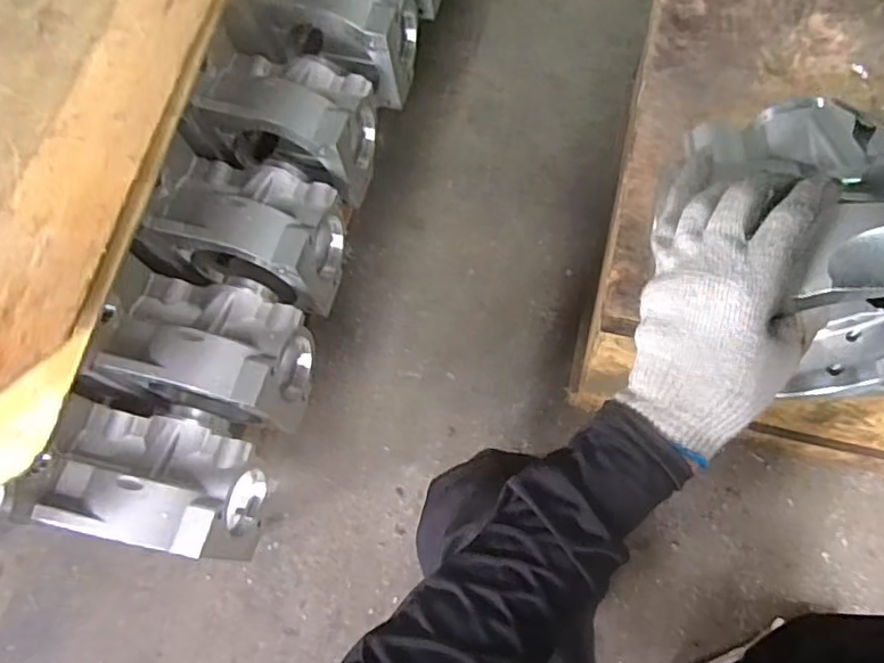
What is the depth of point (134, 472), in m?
0.667
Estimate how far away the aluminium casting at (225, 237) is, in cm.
80.4
